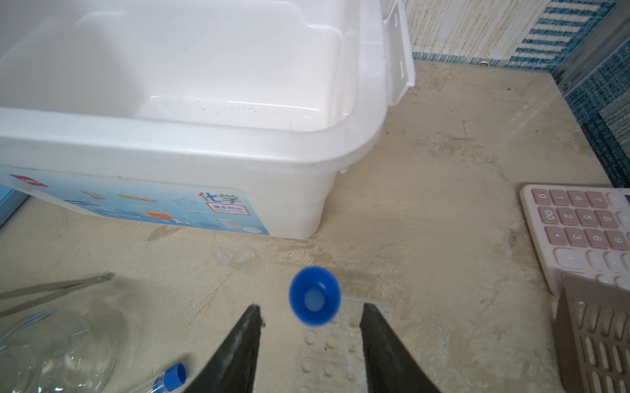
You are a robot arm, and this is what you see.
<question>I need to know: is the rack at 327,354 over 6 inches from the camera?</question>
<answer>Yes</answer>
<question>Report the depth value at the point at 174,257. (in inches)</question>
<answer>9.2 inches</answer>
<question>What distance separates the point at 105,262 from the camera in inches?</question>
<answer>9.1 inches</answer>
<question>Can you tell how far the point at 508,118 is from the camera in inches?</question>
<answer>12.8 inches</answer>
